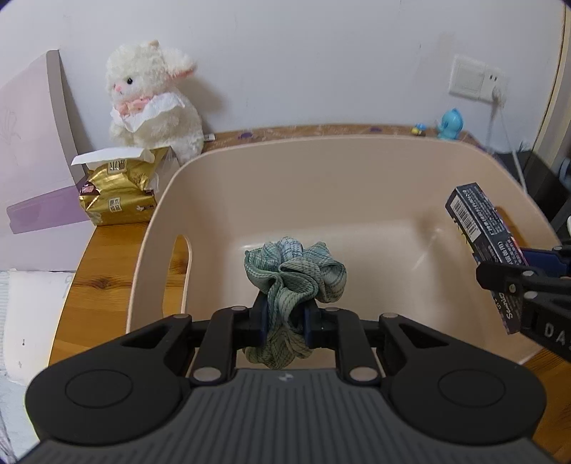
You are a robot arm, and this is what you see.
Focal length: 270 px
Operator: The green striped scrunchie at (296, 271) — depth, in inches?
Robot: 5.4 in.
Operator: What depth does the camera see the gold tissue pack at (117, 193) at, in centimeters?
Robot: 30.6 cm.
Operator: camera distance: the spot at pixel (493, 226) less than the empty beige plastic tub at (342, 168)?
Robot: Yes.
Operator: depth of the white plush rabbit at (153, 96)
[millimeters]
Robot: 324 mm.
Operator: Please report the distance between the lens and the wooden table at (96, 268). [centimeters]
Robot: 28.5 cm.
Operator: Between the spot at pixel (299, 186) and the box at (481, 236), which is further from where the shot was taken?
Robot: The spot at pixel (299, 186).
